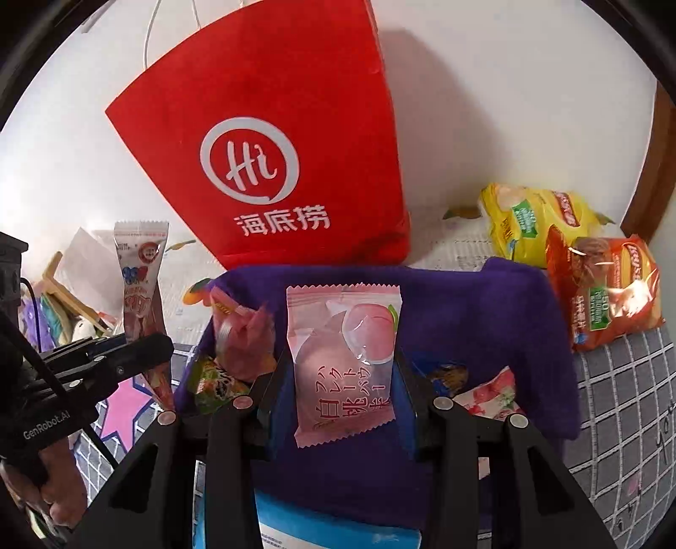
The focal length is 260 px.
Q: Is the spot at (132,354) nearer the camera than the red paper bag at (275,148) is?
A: Yep.
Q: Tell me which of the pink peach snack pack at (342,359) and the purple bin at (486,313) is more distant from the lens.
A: The purple bin.
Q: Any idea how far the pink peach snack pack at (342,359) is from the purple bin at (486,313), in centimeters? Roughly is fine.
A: Roughly 16 centimeters.
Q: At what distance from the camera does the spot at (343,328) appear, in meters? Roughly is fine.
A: Roughly 0.11 meters.
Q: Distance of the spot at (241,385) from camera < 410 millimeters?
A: Yep.
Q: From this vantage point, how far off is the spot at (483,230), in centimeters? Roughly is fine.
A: Roughly 29 centimeters.
